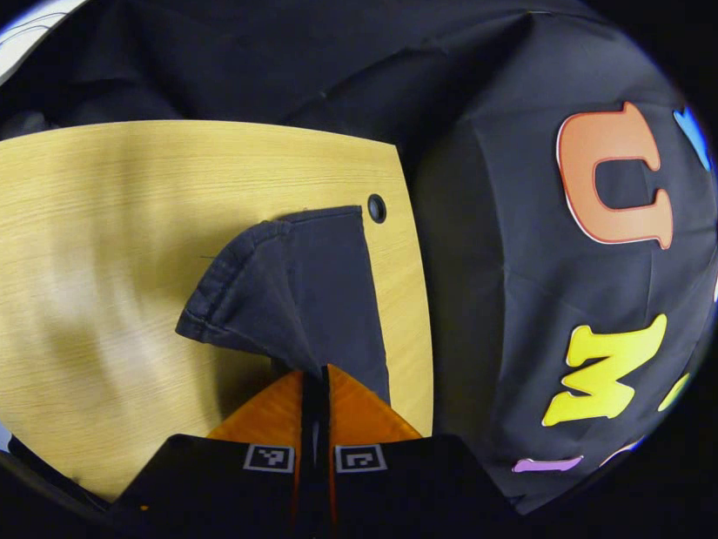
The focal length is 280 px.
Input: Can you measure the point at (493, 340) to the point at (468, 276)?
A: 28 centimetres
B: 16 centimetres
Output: B
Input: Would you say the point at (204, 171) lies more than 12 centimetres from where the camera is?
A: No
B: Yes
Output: B
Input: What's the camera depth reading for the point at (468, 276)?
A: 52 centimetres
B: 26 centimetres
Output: A
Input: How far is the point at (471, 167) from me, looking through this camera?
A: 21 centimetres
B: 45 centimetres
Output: B
